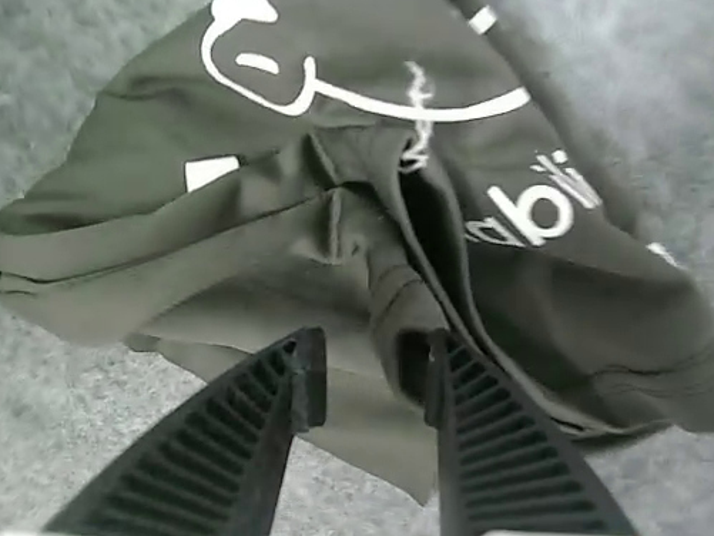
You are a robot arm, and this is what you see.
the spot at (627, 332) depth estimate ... 6 inches
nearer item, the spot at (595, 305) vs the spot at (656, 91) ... the spot at (595, 305)
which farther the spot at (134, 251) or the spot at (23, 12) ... the spot at (23, 12)
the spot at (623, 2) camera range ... 7 inches
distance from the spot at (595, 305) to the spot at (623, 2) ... 3 inches
